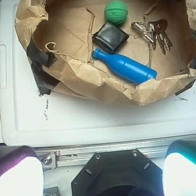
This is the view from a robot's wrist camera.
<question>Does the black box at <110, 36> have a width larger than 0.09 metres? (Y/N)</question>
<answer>N</answer>
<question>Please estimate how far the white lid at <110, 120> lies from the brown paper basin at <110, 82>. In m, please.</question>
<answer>approximately 0.124 metres</answer>
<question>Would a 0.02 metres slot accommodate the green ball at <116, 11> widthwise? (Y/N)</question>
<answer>N</answer>
